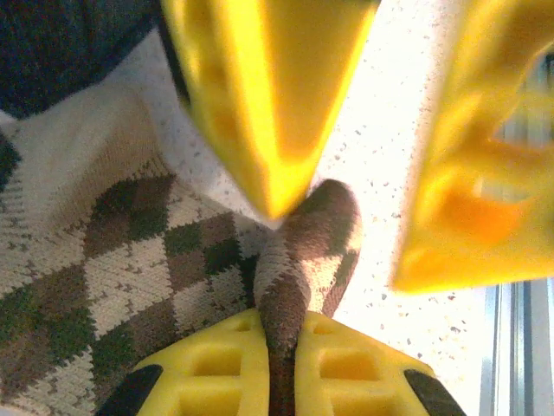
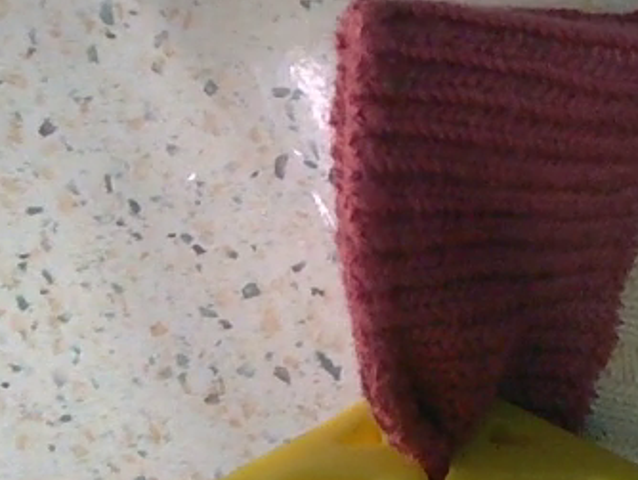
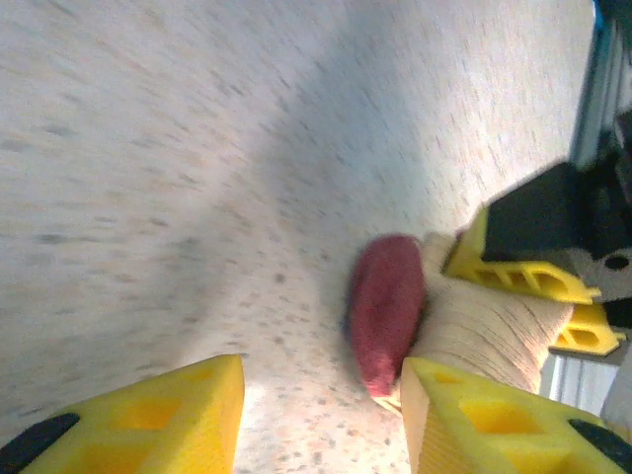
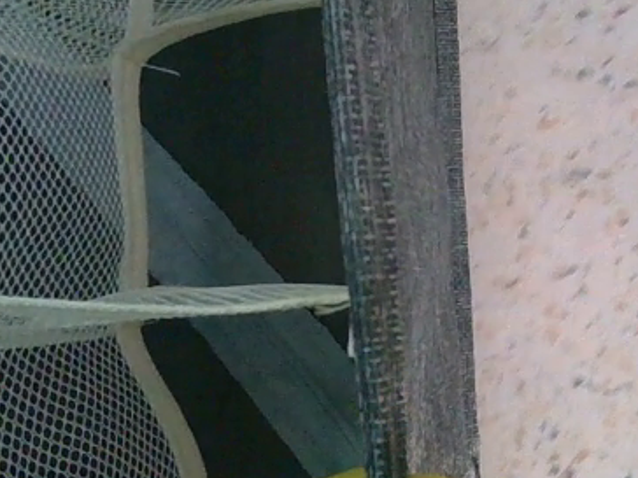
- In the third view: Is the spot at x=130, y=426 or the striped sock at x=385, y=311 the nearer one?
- the spot at x=130, y=426
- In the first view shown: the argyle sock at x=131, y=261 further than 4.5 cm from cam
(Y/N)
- Y
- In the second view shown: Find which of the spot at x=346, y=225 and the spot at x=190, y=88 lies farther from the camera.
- the spot at x=190, y=88
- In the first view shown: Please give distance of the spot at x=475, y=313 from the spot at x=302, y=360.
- approx. 12.0 cm
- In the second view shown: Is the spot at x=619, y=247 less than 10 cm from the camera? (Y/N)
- Y
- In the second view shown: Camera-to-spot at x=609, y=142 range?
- approx. 7.8 cm
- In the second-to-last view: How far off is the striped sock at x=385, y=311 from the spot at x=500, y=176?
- approx. 17.1 cm
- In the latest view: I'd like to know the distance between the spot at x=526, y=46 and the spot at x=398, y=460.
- approx. 14.6 cm
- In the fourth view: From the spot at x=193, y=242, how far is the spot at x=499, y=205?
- approx. 8.8 cm
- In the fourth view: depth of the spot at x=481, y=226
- approx. 18.1 cm
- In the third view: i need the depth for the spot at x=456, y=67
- approx. 25.0 cm
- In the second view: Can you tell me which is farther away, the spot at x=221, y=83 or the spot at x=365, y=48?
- the spot at x=221, y=83
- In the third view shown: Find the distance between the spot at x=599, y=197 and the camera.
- approx. 13.3 cm
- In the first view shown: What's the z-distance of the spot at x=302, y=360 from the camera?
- approx. 6.7 cm
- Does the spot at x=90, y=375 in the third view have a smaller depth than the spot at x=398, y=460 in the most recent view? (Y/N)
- N
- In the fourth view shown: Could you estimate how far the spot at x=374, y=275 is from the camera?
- approx. 7.6 cm
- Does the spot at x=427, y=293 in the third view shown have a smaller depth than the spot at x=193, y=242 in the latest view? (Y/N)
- Y
